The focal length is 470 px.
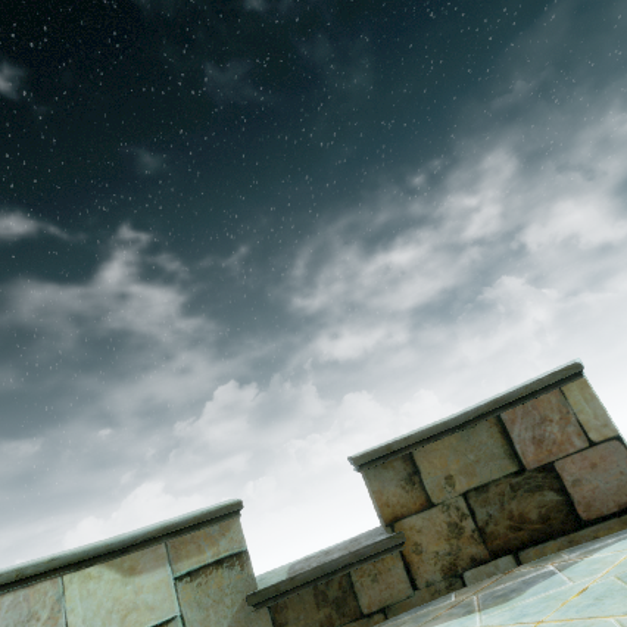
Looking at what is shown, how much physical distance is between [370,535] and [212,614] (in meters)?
1.66

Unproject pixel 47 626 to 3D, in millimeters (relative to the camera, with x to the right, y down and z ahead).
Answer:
(-1978, 2360, 3490)

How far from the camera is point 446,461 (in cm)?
458

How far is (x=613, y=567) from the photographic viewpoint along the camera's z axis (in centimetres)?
294

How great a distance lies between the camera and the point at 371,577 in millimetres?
4260

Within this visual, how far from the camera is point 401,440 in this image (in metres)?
4.67

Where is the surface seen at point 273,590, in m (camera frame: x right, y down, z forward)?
(-0.35, 2.49, 4.08)

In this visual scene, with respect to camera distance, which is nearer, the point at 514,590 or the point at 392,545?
the point at 514,590

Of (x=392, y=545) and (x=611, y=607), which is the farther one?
(x=392, y=545)

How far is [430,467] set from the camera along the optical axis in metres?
4.59

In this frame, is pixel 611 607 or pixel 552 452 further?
pixel 552 452

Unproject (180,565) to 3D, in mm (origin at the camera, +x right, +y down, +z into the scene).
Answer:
(-1156, 2232, 4063)

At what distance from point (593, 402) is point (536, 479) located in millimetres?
884

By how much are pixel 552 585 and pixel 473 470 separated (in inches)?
56.7

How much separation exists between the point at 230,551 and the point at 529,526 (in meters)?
2.75

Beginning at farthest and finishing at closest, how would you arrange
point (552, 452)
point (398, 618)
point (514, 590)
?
point (552, 452) > point (398, 618) > point (514, 590)

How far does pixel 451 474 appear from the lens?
14.8 ft

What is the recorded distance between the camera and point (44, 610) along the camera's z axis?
354 cm

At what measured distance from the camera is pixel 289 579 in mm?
4157

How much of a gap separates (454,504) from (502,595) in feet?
3.58

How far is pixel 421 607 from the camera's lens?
4065 mm

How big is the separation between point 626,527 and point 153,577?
13.3ft

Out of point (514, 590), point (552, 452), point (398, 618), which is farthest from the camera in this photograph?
point (552, 452)
